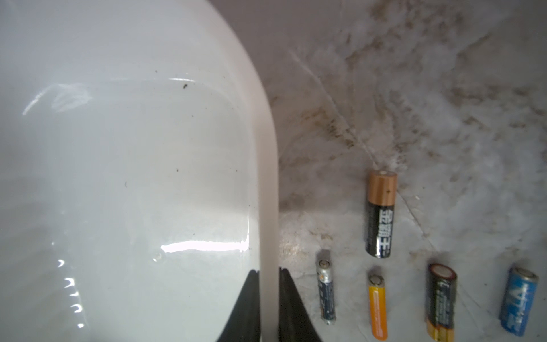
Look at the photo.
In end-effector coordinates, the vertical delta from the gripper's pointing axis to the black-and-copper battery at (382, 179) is 35 mm up.
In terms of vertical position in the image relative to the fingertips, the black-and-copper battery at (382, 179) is further up.
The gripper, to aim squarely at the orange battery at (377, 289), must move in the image down.
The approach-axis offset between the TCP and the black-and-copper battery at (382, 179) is 32 mm.
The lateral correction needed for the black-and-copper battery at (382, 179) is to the right.
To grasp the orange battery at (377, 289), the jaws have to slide right.
